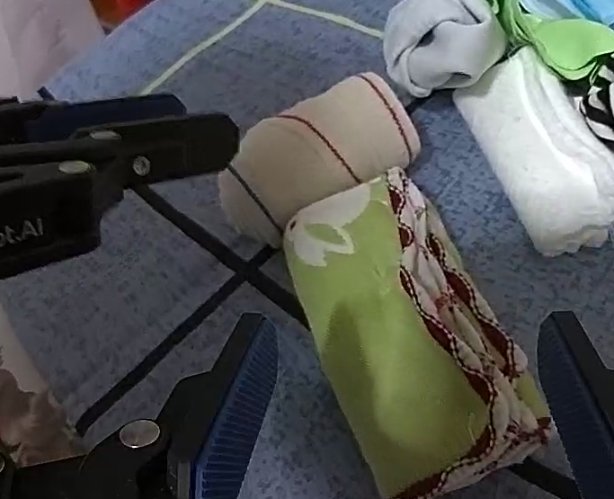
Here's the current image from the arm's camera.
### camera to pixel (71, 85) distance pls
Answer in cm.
Around 37.1cm.

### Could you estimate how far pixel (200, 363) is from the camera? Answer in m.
Around 0.211m.

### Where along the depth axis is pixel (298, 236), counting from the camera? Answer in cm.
Around 20.0cm.

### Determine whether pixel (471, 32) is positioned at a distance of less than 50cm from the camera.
Yes.

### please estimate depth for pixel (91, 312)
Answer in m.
Around 0.240m.

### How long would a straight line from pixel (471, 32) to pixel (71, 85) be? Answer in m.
Around 0.298m.

